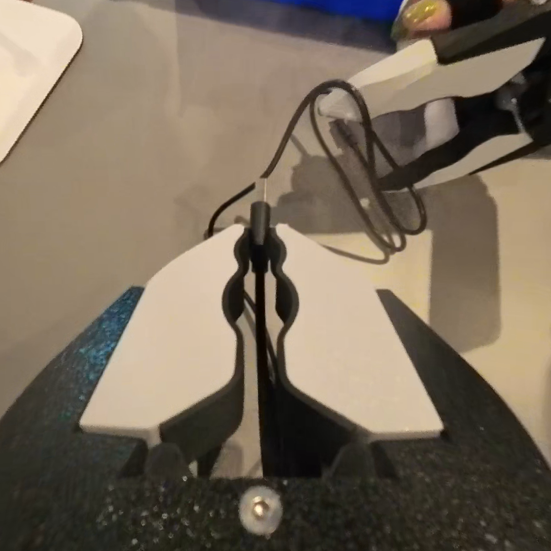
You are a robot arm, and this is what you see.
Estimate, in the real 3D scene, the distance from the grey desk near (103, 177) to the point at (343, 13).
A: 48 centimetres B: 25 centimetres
B
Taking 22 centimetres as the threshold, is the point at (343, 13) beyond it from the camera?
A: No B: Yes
B
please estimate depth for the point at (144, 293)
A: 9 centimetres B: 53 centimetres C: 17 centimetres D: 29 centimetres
A
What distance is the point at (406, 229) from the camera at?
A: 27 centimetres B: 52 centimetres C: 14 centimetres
A
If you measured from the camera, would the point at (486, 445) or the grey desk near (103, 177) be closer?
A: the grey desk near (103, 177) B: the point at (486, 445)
B
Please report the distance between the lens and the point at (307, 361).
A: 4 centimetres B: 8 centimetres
B
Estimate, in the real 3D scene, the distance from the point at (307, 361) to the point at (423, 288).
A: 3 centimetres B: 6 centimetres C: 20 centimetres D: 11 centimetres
C
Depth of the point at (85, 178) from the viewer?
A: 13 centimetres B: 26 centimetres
B
